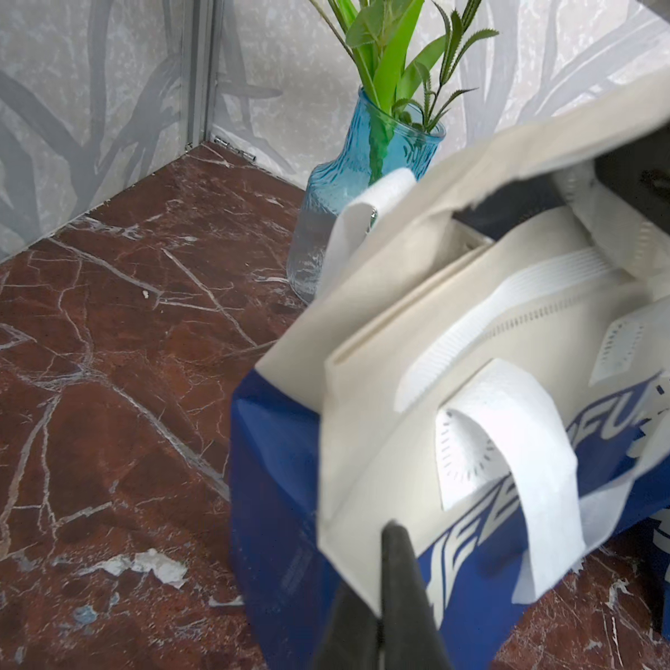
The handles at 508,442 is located 1.6 in from the end effector's fingertips.
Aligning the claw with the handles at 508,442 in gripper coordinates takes 1.2 in to the right and 0.9 in up.
